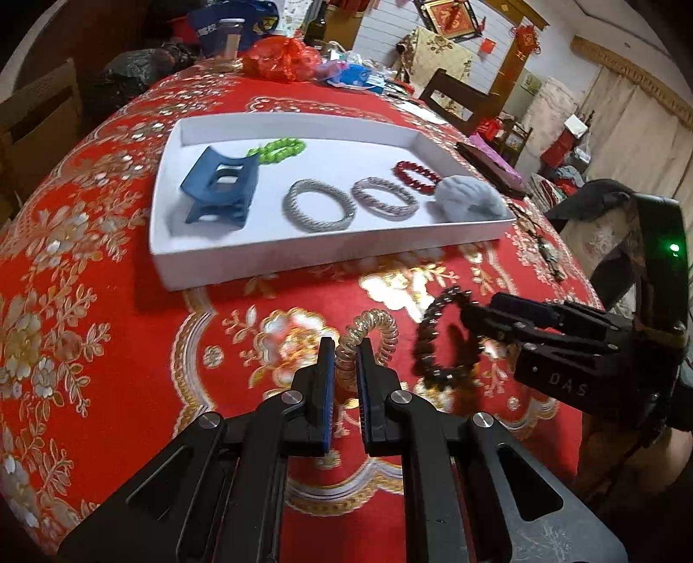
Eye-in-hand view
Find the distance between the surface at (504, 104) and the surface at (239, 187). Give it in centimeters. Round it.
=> ~390 centimeters
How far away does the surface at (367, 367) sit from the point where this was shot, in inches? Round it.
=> ~4 inches
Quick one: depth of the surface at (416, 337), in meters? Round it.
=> ~0.16 meters
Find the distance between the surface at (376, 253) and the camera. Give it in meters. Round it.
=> ~0.19 meters
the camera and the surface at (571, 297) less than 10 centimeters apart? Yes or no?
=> no
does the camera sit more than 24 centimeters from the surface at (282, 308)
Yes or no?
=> no
